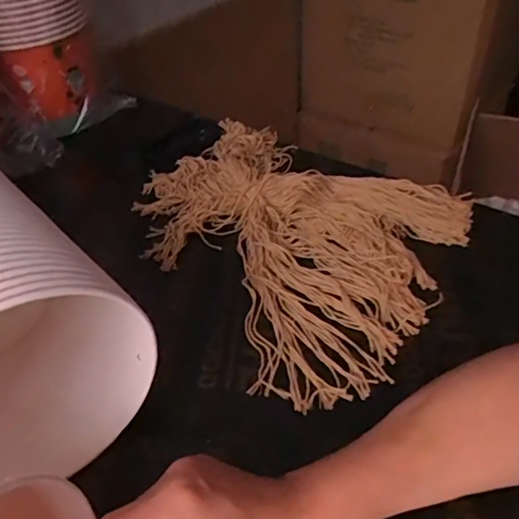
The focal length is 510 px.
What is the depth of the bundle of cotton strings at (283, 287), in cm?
52.4
